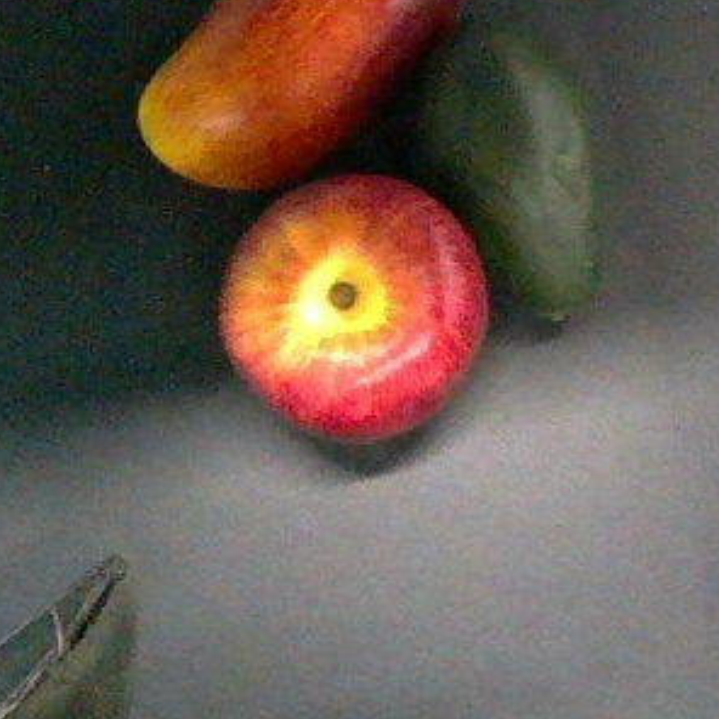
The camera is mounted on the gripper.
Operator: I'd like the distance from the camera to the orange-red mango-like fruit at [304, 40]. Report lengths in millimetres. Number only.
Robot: 278
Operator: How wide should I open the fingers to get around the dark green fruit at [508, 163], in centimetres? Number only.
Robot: 4.6
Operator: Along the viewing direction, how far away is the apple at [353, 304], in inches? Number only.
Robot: 10.0
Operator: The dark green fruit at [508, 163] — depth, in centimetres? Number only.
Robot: 27.8
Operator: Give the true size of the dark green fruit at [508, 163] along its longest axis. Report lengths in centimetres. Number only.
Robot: 8.0
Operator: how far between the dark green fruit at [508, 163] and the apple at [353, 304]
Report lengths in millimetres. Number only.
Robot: 65
